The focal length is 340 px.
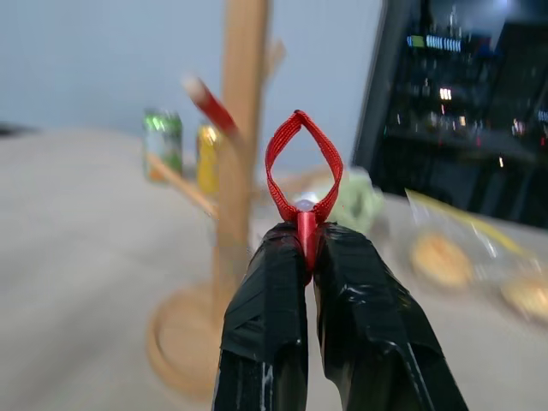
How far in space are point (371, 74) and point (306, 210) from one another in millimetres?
777

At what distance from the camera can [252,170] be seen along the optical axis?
19.2 centimetres

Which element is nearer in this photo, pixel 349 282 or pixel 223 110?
pixel 349 282

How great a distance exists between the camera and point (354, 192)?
1.331ft

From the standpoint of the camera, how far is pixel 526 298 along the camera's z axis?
346 mm

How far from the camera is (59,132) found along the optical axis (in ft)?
2.698

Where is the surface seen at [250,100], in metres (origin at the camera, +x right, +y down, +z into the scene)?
(-0.010, -0.055, 0.178)

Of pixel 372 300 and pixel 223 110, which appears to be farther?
pixel 223 110

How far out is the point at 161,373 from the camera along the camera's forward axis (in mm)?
243

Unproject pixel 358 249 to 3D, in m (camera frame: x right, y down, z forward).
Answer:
(0.020, 0.010, 0.076)

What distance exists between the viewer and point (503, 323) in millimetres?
329

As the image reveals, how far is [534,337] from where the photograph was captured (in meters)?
0.313

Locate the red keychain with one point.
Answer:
[303, 167]

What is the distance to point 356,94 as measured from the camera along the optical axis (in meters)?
0.800

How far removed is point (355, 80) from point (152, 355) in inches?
28.93

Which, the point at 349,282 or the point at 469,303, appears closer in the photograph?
the point at 349,282

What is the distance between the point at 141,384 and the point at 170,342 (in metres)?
0.035
